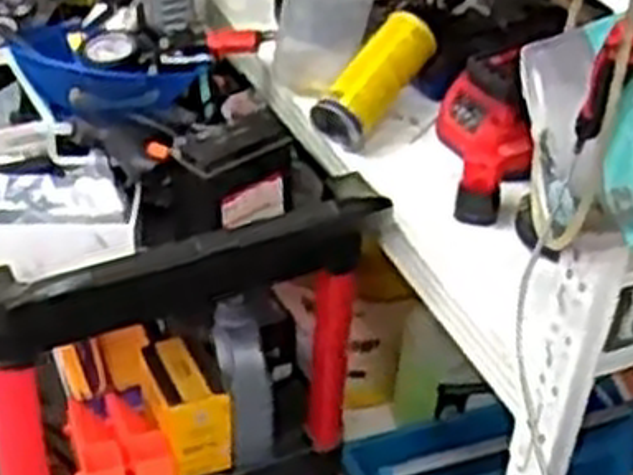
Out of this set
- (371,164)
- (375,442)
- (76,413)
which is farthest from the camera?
(375,442)

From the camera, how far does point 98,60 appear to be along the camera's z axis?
57.72 inches

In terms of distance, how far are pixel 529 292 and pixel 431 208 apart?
0.893 ft

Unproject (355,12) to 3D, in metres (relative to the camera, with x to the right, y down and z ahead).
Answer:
(0.045, -0.267, 1.500)

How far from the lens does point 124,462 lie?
4.771ft

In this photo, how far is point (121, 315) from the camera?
1352 mm

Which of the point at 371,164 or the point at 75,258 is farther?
the point at 371,164

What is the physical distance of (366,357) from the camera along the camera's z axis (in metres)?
1.957

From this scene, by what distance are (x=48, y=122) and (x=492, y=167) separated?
500 mm

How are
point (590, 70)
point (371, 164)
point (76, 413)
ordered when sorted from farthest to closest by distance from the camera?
point (76, 413)
point (371, 164)
point (590, 70)

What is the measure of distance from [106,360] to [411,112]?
0.505m

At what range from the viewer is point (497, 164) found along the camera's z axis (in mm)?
1262

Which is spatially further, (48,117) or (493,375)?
(48,117)

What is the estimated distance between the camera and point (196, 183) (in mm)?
1259

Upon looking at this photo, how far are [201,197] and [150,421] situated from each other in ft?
1.305

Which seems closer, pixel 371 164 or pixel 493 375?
pixel 493 375

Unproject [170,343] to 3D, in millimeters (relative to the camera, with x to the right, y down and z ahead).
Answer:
(-171, 124, 1457)

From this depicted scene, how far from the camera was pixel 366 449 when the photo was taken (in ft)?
5.986

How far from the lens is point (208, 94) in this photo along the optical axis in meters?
1.512

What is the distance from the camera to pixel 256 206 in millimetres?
1289

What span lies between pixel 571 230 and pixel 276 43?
639mm

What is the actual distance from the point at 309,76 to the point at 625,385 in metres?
0.651

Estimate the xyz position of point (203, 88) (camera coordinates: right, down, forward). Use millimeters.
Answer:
(-136, -179, 1507)
